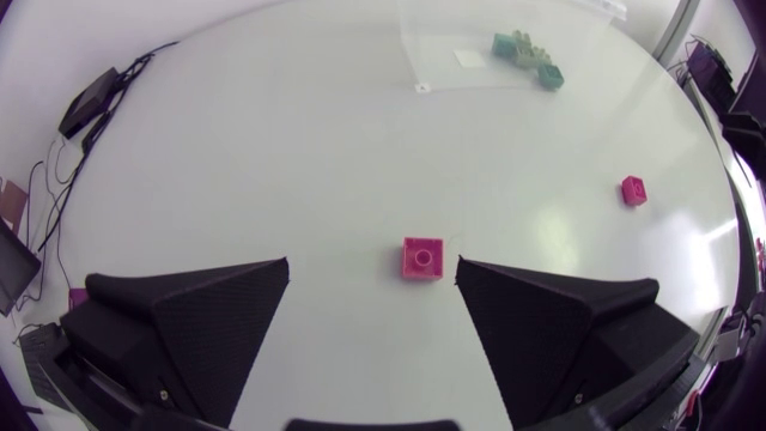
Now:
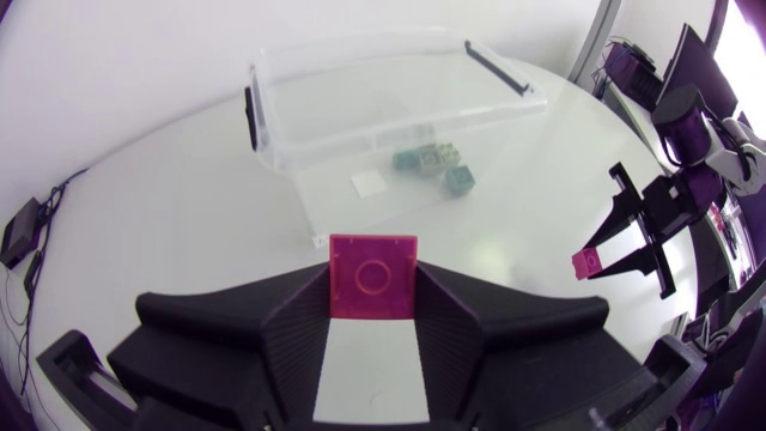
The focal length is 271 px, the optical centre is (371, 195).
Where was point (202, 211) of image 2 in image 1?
[308, 58]
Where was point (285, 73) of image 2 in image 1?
out of view
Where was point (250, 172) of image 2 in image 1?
[360, 37]
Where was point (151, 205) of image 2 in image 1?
[253, 55]
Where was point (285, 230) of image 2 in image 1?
[389, 77]
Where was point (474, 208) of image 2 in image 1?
[560, 106]
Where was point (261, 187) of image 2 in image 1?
[370, 47]
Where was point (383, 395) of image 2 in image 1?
[459, 235]
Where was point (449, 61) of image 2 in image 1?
out of view
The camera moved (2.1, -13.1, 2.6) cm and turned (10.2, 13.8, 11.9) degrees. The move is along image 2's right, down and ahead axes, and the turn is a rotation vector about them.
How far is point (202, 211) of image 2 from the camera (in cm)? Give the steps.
Same point in image 1: (308, 58)
Lens distortion: too large to triangulate
Estimated depth ≈ 32.7 cm
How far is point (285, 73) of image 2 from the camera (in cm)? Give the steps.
Same point in image 1: out of view, so can't triangulate
Estimated depth ≈ 27.6 cm
